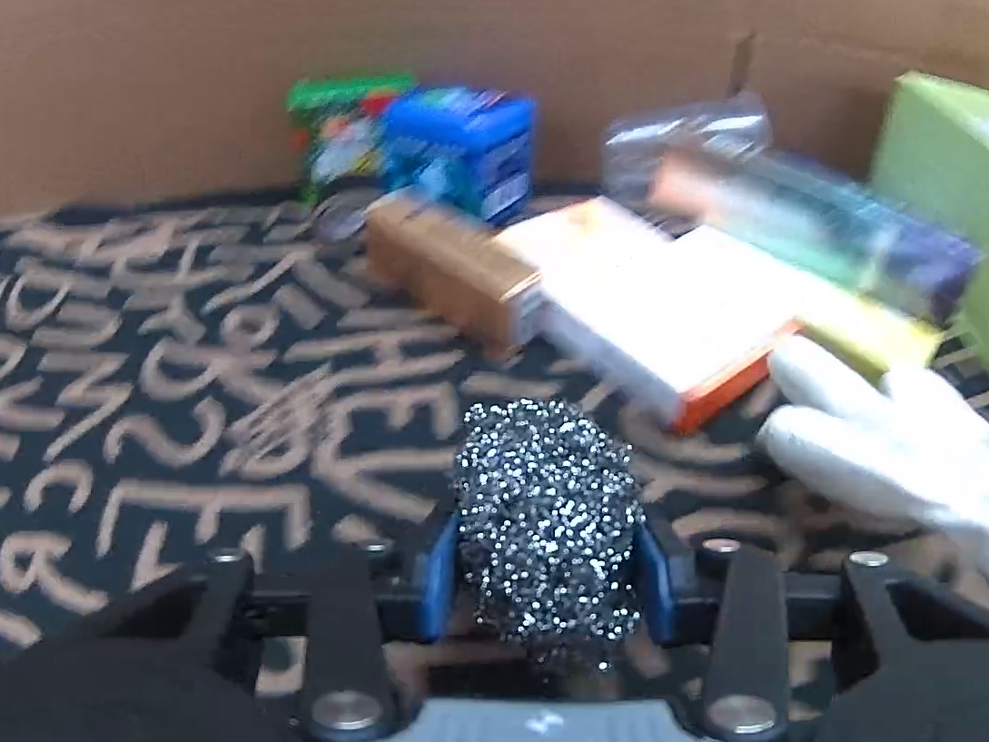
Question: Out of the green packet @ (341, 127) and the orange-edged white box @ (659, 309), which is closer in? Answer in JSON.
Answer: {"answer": "orange-edged white box"}

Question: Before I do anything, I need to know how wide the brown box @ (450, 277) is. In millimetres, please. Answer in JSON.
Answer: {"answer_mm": 39}

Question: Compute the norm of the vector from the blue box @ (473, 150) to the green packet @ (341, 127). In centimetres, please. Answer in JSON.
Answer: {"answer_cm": 7.6}

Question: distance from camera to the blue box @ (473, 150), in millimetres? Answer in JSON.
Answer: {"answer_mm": 281}

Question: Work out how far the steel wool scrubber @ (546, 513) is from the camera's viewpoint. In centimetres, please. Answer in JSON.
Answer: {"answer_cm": 12.9}

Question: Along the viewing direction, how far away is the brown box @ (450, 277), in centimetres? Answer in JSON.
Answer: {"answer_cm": 24.9}

